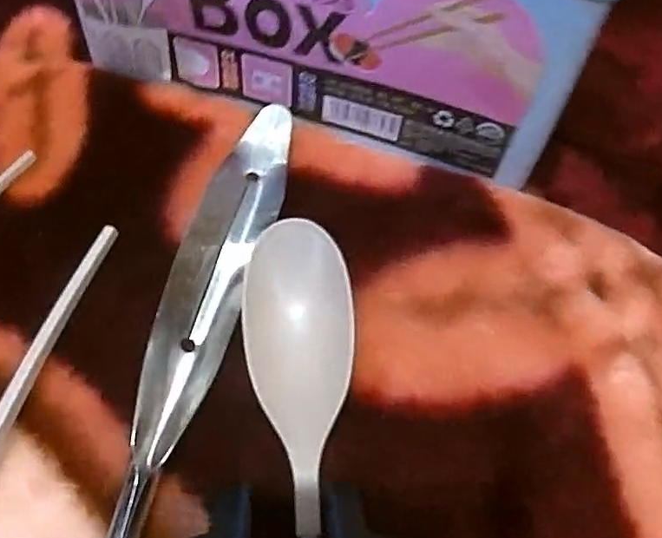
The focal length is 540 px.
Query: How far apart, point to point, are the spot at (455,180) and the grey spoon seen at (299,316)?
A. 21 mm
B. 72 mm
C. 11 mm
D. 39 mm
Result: B
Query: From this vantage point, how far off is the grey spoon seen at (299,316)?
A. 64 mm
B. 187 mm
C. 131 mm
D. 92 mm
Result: C
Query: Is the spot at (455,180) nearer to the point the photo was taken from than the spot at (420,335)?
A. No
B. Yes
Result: A
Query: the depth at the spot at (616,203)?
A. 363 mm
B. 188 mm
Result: B
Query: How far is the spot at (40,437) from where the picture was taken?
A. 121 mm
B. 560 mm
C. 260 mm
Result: A
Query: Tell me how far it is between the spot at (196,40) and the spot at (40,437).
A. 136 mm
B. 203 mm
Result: A
